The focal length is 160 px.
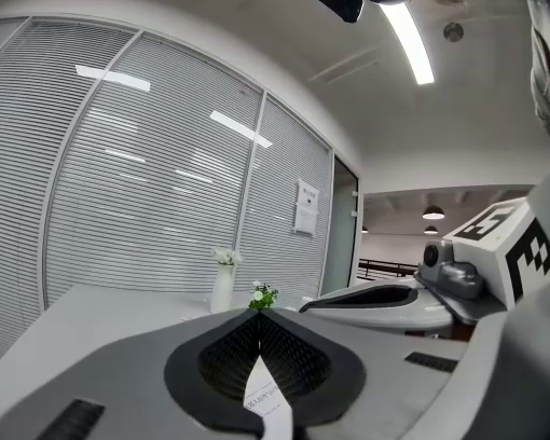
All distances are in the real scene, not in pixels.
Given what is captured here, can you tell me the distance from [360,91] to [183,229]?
3115mm

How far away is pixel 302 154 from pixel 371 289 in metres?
1.631

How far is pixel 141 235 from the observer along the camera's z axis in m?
0.683

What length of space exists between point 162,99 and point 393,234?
6.601 metres

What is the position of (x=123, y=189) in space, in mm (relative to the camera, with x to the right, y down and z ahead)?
(-763, -165, 620)

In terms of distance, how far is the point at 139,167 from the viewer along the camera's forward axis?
26.48 inches

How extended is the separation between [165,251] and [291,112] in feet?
5.331

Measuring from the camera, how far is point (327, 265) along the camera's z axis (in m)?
2.597

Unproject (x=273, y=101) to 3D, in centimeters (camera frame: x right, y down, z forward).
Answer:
(0.5, -110.0, 133.1)

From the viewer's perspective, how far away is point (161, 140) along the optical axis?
74.4 centimetres

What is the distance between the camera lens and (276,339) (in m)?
0.081

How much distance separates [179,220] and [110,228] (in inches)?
14.61

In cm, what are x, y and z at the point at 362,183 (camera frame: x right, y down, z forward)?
(150.6, -61.8, 261.8)

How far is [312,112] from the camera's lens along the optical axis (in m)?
1.734

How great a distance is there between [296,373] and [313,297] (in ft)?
5.992

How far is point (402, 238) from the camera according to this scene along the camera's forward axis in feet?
15.902

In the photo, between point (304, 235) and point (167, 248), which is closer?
point (167, 248)

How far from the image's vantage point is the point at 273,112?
4.382 feet

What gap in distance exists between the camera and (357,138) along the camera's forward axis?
2.619m

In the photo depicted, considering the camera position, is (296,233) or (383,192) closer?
(296,233)

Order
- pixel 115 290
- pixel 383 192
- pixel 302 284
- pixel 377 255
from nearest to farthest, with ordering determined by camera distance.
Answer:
pixel 115 290 → pixel 302 284 → pixel 383 192 → pixel 377 255

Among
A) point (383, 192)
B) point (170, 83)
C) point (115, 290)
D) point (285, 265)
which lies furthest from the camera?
point (383, 192)
